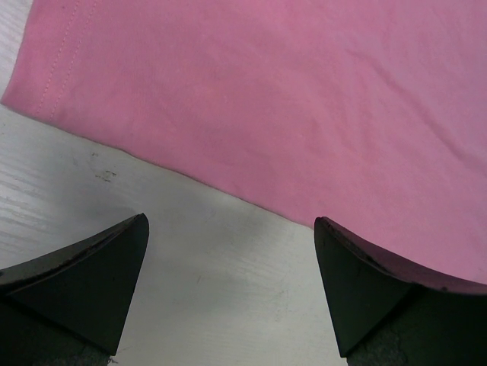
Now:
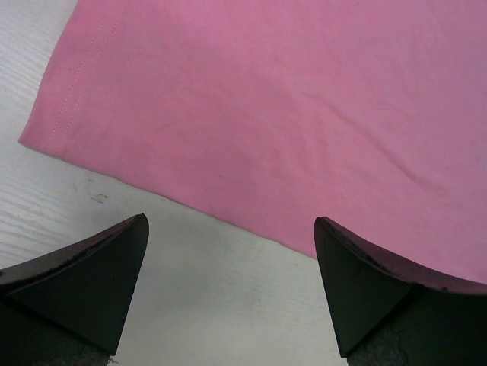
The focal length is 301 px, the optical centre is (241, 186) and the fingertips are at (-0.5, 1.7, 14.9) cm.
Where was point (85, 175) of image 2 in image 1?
[87, 147]
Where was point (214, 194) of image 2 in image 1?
[242, 172]
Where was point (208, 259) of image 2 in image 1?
[232, 247]
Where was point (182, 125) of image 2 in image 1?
[205, 87]
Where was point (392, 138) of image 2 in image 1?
[441, 109]
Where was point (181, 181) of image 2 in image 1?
[204, 156]
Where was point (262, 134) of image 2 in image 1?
[298, 100]
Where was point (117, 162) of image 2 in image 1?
[126, 132]
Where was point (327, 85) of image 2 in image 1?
[375, 42]
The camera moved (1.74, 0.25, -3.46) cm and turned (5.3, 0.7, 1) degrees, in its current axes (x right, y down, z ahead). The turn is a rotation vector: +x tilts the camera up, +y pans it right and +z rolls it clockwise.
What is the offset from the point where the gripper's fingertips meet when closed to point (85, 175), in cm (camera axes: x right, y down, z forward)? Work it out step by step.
Same point in image 1: (87, 147)
Lens distortion: small
Without the rotation = (87, 147) rotated by (-5.3, -0.7, -1) degrees = (83, 178)
Shift in y = 178 - 175 = 3 px, too small to triangulate
Depth by eye ≈ 18.2 cm
Right of the camera ≈ -9.6 cm
Down from the camera ≈ -0.7 cm
From the fingertips = (right, down, depth) - fingertips = (-9.6, -0.7, 18.2) - (-0.5, 1.7, 14.9) = (-9.1, -2.4, 3.3) cm
Between the fingers? no
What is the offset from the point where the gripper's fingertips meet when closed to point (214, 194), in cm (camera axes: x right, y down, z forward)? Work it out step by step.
Same point in image 1: (242, 172)
Lens distortion: small
Without the rotation = (242, 172) rotated by (-5.3, -0.7, -1) degrees = (238, 200)
Shift in x = 238 - 214 = 24 px
Pixels from centre = 238 - 241 = -3 px
Depth = (focal length × move right - pixels from centre × move ahead) / shift = (301 × 1.74 - (-3) × (-3.46)) / 24 = (523.74 - 10.38) / 24 = 513.36 / 24 = 21.4 cm
Right of the camera = (x - centre x) × depth / focal length = (214 - 241) × 21.4 / 301 = -1.9 cm
Down from the camera = (y - centre y) × depth / focal length = (194 - 186) × 21.4 / 301 = 0.6 cm
From the fingertips = (right, down, depth) - fingertips = (-1.9, 0.6, 21.4) - (-0.5, 1.7, 14.9) = (-1.4, -1.1, 6.5) cm
Between the fingers? no
